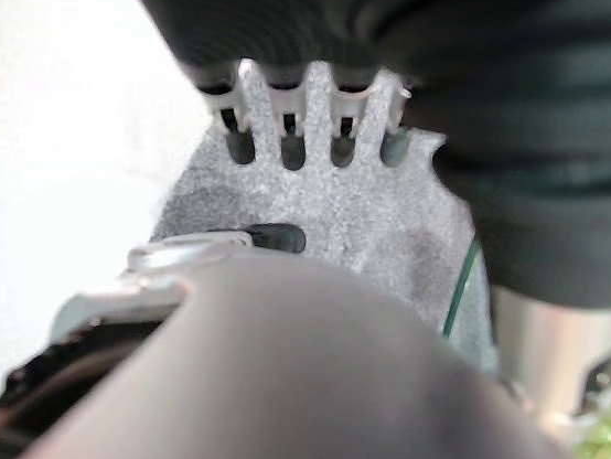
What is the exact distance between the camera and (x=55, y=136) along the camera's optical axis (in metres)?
0.64

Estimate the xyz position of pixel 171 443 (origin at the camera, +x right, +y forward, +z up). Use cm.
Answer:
(-3.9, 10.1, -6.3)

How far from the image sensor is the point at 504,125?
44 mm

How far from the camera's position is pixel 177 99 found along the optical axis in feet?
2.18

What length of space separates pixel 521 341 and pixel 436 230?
631 millimetres

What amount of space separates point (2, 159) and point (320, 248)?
0.59 meters

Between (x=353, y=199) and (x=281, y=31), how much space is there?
25.36 inches

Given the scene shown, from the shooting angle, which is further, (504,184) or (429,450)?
(429,450)

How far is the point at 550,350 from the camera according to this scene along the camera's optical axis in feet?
0.36

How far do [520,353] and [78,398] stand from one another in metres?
0.15

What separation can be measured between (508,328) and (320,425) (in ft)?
0.23

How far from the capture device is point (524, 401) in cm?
13.6

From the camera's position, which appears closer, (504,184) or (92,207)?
(504,184)

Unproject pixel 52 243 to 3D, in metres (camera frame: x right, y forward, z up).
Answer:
(-0.456, 0.642, -0.026)

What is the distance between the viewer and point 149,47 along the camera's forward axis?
65.9 centimetres

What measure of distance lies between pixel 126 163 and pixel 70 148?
9.8cm

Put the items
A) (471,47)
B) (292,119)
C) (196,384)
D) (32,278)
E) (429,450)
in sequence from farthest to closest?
(32,278)
(292,119)
(196,384)
(429,450)
(471,47)

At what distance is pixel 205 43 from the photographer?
0.07 meters

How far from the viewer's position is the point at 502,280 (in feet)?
0.32

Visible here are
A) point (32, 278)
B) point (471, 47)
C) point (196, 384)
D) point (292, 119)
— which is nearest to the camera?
point (471, 47)

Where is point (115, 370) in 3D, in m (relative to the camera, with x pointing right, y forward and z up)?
(-0.071, 0.130, -0.053)

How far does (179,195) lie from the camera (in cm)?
66.5

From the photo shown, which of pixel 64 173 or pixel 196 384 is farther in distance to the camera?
pixel 64 173
